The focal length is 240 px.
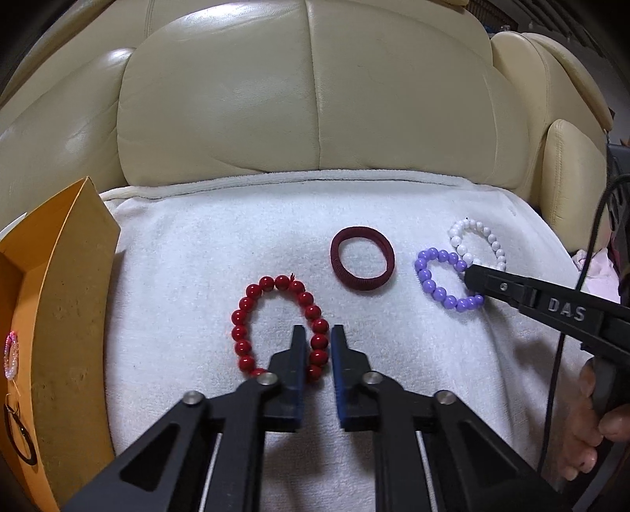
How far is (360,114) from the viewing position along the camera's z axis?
20.1 centimetres

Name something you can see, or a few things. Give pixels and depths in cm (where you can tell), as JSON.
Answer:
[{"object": "open orange box", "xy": [75, 295]}, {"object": "red bead bracelet", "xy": [240, 335]}, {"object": "dark ring", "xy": [18, 437]}, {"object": "white towel", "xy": [189, 276], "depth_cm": 14.8}, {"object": "purple bracelet", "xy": [427, 284]}, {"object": "dark red band", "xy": [343, 272]}]

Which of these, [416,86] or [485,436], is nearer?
[485,436]

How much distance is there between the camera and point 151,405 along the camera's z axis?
0.10m

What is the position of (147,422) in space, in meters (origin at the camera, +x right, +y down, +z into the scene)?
(-0.092, 0.083, 0.088)

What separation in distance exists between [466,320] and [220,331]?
0.16m

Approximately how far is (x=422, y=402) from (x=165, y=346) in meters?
0.13

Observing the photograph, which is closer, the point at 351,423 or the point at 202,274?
the point at 351,423

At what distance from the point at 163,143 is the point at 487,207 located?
38.1cm

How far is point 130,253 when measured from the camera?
15.6 cm

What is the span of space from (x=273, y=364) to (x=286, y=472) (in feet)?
0.19

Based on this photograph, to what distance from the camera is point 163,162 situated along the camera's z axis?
7.94 inches

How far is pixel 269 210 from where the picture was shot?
0.19 m

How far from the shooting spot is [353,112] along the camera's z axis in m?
0.20

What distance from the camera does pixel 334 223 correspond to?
18.9cm

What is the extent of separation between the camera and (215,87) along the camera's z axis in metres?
0.17

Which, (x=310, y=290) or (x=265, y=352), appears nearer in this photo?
(x=265, y=352)

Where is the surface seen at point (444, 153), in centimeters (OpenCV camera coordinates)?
(16.0, -14.4, 24.3)
